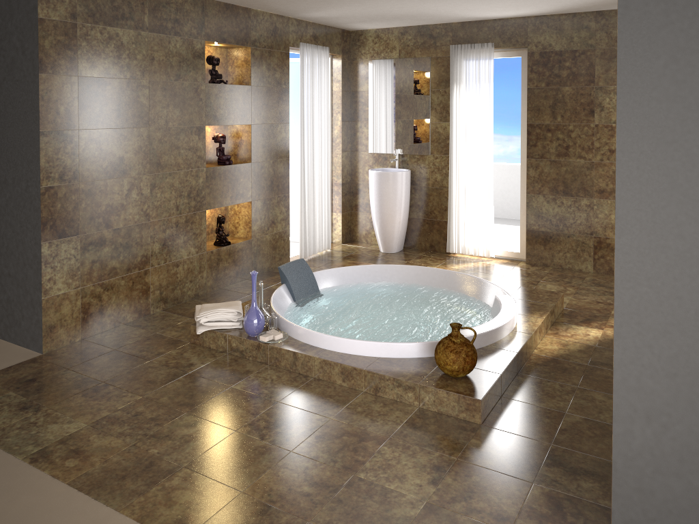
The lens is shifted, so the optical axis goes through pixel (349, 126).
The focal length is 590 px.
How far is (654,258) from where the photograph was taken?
1.95 meters

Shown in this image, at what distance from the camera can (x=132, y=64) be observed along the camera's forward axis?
4324 mm

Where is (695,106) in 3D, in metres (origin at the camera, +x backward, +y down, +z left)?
(-1.88, -0.06, -1.11)

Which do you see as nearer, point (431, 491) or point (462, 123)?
point (431, 491)

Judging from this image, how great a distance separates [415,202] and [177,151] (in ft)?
9.52

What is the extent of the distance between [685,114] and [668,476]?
119cm

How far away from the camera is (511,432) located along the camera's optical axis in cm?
284

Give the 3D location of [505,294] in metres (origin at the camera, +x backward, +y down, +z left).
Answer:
(-4.36, 1.24, -1.15)

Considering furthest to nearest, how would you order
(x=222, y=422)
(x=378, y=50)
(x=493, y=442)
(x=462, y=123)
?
(x=378, y=50), (x=462, y=123), (x=222, y=422), (x=493, y=442)

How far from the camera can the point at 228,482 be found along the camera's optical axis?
2463 millimetres

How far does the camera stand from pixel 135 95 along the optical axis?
171 inches

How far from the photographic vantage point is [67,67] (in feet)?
12.7

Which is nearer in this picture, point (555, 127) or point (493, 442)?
point (493, 442)

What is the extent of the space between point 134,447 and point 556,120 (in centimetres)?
457

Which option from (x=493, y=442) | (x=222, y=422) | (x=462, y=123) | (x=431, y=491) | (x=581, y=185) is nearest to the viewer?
(x=431, y=491)

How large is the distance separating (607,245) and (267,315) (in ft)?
11.2

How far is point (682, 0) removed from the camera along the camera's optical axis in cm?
190

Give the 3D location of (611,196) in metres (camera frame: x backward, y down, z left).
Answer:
(-5.55, 0.66, -2.46)

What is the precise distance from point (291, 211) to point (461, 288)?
2.83 m

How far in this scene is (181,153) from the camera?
4746 mm

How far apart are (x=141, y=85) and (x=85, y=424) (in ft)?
7.64

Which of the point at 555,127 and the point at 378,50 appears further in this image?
the point at 378,50

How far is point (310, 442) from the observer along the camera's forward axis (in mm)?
2762
